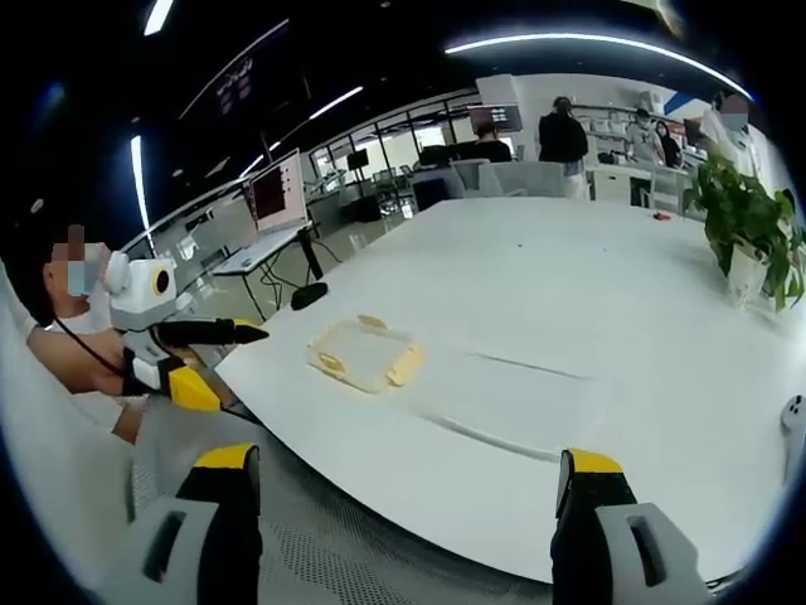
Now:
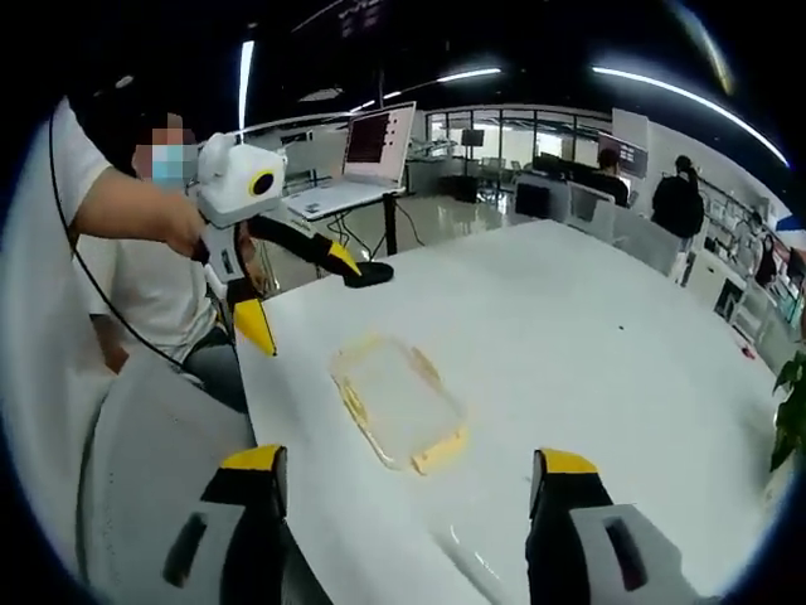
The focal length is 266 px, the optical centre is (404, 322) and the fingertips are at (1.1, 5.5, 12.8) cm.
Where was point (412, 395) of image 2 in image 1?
[371, 345]
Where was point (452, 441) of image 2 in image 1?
[410, 354]
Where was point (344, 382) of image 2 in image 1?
[320, 356]
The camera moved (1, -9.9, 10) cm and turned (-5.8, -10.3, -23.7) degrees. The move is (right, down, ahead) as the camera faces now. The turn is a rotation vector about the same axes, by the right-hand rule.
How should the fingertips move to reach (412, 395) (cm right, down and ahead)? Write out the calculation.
Match in image 1: (371, 345)
Lens distortion: small
With the camera's turn undone = (371, 345) rotated by (5.8, 10.3, 23.7) degrees = (417, 313)
Parallax in y = 313 - 395 = -82 px
Pixels from centre = 313 - 322 = -9 px
Depth = (focal length * move down - pixels from centre * move ahead) / parallax = (266 * (-9.9) - (-9) * 10) / (-82) = (-2633.4 - (-90)) / (-82) = -2543.4 / (-82) = 31.0 cm
Right of the camera ≈ 0.9 cm
Down from the camera ≈ 8.7 cm
From the fingertips = (right, down, depth) - fingertips = (0.9, 8.7, 31.0) - (1.1, 5.5, 12.8) = (-0.2, 3.2, 18.2) cm
Would closing now pinch that exact spot? no
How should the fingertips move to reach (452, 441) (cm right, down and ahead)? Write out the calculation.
Match in image 1: (410, 354)
Lens distortion: too large to triangulate
Depth ≈ 25.6 cm
Right of the camera ≈ 5.0 cm
Down from the camera ≈ 12.4 cm
From the fingertips = (right, down, depth) - fingertips = (5.0, 12.4, 25.6) - (1.1, 5.5, 12.8) = (3.9, 6.9, 12.8) cm
Would closing now pinch that exact spot? no
